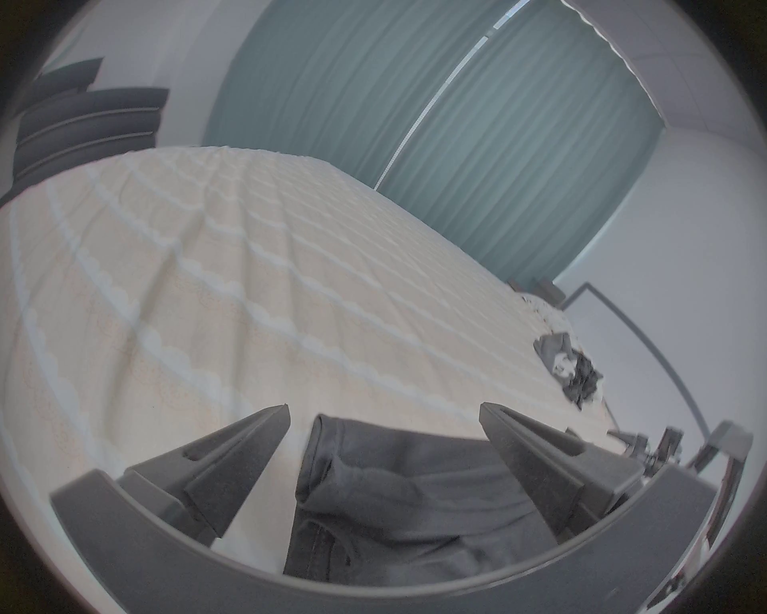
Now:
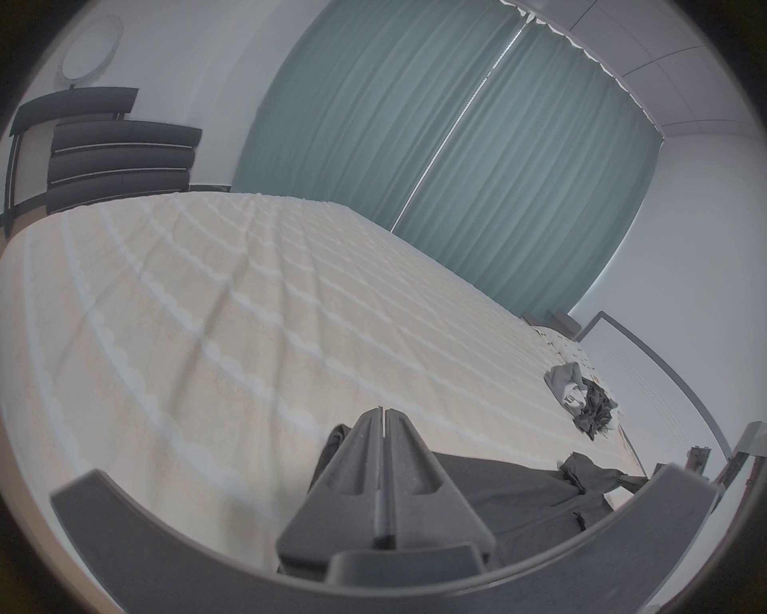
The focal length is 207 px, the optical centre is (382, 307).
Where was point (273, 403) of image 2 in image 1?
[233, 408]
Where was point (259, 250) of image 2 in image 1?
[220, 206]
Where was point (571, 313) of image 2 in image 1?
[555, 282]
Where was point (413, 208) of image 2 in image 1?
[399, 166]
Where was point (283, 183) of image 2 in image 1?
[256, 140]
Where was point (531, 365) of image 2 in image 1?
[521, 333]
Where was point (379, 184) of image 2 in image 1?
[362, 138]
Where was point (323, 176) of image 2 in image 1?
[300, 131]
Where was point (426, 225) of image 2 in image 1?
[412, 184]
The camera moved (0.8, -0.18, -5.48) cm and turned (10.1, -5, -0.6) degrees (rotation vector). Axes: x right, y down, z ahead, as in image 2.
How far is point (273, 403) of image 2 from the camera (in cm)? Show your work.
Same point in image 1: (233, 408)
Lens distortion: too large to triangulate
Estimated depth: about 15.6 cm
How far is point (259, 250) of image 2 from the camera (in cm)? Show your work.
Same point in image 1: (220, 206)
Lens distortion: too large to triangulate
Estimated depth: about 32.7 cm
